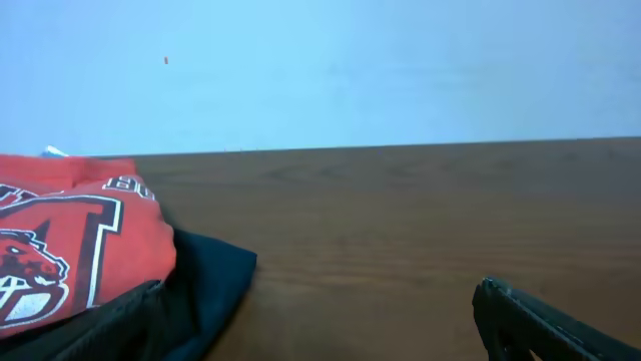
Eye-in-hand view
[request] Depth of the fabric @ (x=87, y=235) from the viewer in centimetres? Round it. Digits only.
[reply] 19
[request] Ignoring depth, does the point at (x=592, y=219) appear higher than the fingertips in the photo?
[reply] yes
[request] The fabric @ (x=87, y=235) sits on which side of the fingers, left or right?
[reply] left
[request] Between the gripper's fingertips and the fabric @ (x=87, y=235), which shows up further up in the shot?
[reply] the fabric @ (x=87, y=235)
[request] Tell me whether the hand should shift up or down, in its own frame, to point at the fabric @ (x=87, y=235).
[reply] down
